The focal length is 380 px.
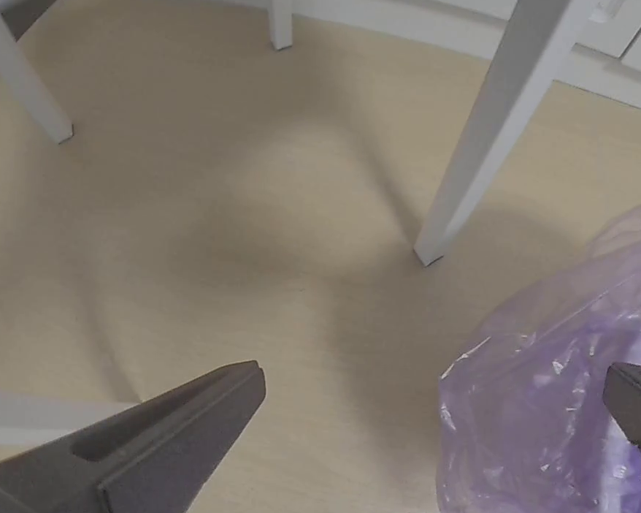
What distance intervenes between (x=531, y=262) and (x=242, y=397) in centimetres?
38.0

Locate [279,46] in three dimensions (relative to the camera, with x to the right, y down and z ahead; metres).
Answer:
(-0.071, -0.295, 0.501)

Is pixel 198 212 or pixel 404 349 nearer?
pixel 404 349

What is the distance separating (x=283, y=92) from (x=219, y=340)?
0.31 m

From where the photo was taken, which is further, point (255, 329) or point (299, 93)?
point (299, 93)

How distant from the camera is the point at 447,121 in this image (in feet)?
1.48

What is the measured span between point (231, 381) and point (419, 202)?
14.04 inches

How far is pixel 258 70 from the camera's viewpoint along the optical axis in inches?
19.48

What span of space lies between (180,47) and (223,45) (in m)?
0.07

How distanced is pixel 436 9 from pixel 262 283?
428 millimetres

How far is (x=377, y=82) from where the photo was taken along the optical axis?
47.9 centimetres

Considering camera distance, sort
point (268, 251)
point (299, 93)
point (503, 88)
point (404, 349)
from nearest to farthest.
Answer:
point (503, 88)
point (404, 349)
point (268, 251)
point (299, 93)

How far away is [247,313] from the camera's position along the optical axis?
384 millimetres

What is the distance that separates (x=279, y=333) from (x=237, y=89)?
1.048 feet

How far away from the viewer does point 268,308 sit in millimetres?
385

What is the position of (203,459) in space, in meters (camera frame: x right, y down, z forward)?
(-0.027, 0.045, 0.083)

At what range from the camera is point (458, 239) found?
1.302 feet

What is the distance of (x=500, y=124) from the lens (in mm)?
172

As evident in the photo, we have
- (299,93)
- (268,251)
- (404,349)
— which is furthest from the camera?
(299,93)

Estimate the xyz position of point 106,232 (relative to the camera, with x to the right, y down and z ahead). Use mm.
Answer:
(-244, -19, 423)

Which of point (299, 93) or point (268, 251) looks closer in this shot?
point (268, 251)

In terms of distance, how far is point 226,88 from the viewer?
485 mm

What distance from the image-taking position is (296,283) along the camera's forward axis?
15.40 inches
